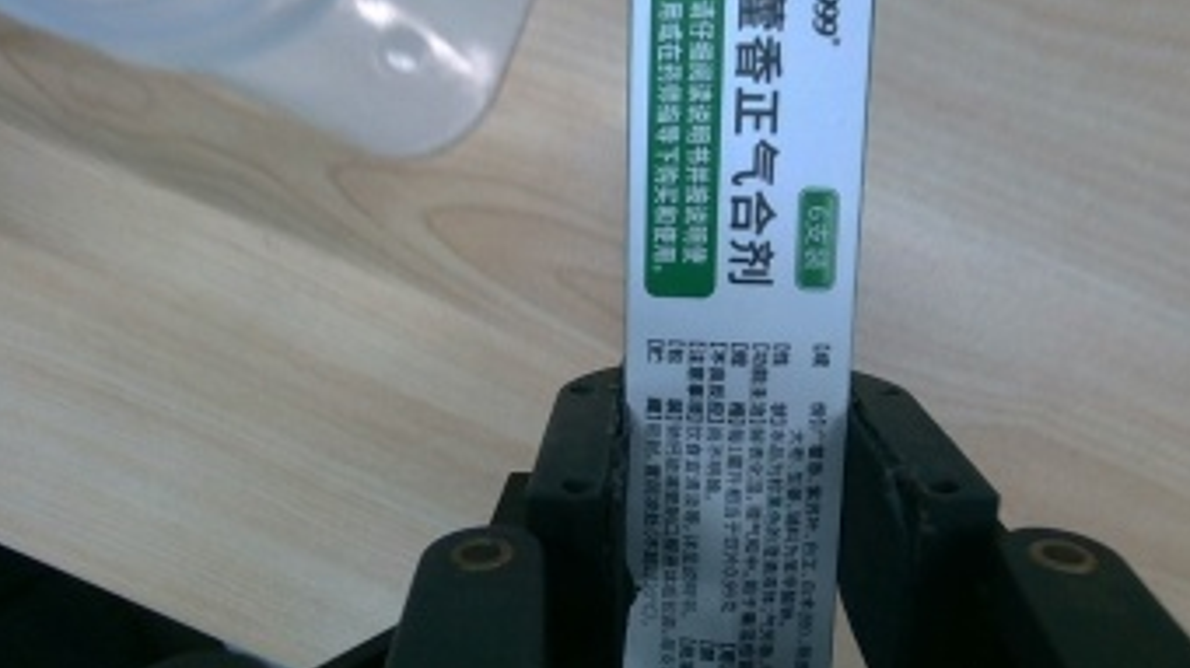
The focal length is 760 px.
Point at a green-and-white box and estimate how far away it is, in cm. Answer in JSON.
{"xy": [750, 40], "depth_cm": 8.8}
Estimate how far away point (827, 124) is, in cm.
8.9
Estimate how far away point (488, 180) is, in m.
0.204
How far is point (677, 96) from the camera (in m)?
0.089
